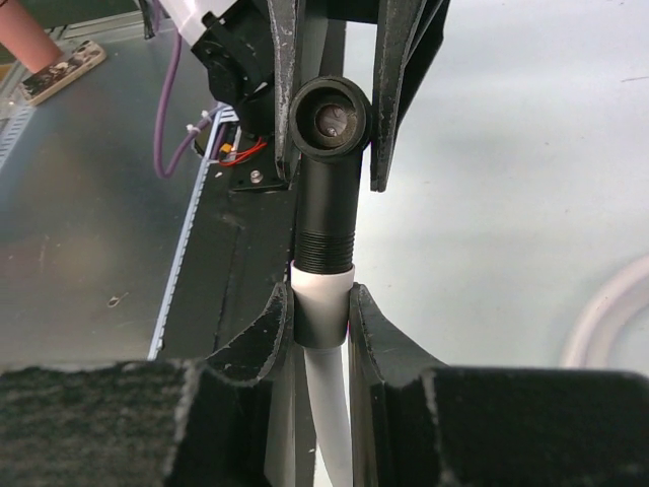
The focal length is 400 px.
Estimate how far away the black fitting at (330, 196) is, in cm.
12.0
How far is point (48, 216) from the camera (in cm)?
49.9
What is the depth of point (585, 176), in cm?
36.7
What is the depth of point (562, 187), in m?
0.367
